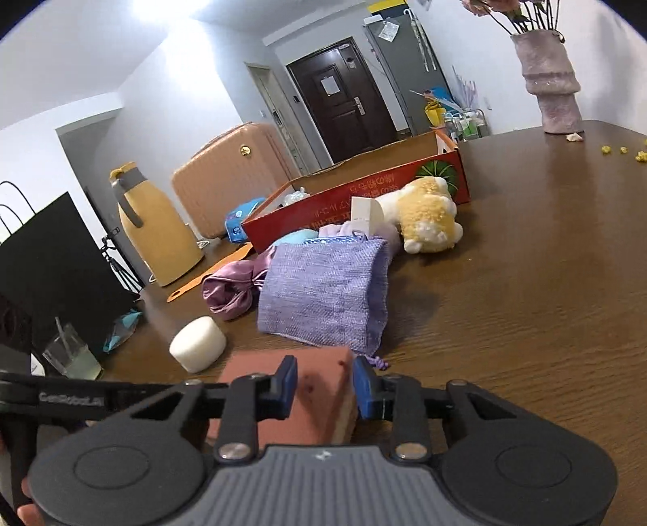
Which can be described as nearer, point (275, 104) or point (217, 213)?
point (217, 213)

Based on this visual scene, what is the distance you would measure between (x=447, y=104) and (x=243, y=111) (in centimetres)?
191.3

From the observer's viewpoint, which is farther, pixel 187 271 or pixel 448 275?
pixel 187 271

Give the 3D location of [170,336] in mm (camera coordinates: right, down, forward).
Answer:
(-225, 64, 396)

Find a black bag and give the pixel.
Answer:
[53, 267]

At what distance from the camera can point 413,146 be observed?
1.626 feet

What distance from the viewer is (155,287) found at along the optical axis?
715 mm

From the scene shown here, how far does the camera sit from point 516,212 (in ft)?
0.88

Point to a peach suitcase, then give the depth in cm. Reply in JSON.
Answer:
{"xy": [231, 178], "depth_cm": 66.6}

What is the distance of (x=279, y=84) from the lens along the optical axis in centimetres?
352.5

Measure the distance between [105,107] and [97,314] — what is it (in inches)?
137.52

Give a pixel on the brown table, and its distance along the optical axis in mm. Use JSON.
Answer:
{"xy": [526, 283], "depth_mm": 189}

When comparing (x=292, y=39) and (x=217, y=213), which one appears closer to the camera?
(x=217, y=213)

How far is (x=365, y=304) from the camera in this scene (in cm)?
19.6

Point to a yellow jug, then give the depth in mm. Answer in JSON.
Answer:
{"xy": [156, 239], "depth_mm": 595}

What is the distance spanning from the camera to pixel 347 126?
420.3 centimetres

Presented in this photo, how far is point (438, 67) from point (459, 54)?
0.90m

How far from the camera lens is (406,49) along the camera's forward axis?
210.9 cm

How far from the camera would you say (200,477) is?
0.05 meters

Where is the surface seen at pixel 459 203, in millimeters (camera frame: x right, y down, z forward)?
(168, -112, 339)

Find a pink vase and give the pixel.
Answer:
[550,81]

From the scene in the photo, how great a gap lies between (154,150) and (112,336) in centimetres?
327.1
